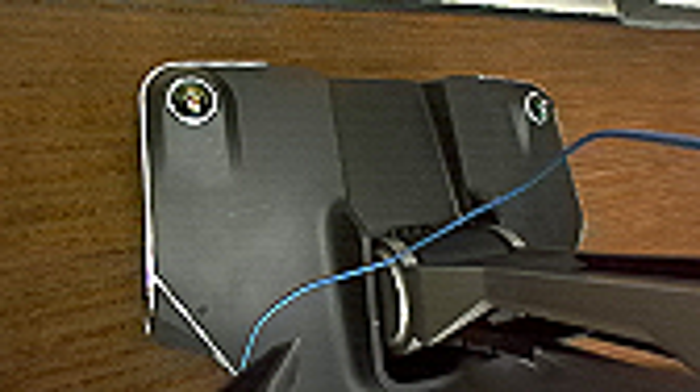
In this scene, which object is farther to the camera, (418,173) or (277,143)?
(418,173)

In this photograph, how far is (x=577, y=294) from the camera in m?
0.25

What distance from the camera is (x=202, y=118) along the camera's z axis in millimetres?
433

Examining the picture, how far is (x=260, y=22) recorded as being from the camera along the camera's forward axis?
0.75 m

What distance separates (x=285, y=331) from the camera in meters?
0.41

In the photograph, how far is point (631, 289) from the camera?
8.68 inches

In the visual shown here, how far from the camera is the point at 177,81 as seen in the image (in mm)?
427

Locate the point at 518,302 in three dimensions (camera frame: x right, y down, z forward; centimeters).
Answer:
(13.0, 8.2, 29.1)

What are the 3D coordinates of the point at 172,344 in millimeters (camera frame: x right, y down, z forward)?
(-183, 153, 391)

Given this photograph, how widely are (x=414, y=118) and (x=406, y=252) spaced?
0.958 feet

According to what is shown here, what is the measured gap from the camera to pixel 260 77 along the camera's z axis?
47.6 cm

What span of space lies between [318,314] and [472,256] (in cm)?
18.3

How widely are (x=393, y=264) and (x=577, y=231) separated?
1.338ft

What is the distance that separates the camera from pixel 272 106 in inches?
18.65

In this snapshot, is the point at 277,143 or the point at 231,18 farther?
the point at 231,18

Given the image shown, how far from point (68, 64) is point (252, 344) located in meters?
0.56

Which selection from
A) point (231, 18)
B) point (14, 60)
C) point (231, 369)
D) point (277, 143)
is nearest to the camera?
point (231, 369)

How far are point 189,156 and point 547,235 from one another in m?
0.54

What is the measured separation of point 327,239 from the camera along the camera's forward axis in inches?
17.76

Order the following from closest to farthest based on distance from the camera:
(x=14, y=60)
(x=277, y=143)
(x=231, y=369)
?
1. (x=231, y=369)
2. (x=277, y=143)
3. (x=14, y=60)

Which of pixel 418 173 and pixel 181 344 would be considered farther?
pixel 418 173

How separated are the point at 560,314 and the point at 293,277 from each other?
268 mm

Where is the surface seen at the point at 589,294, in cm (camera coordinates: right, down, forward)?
(15.4, 6.3, 24.3)
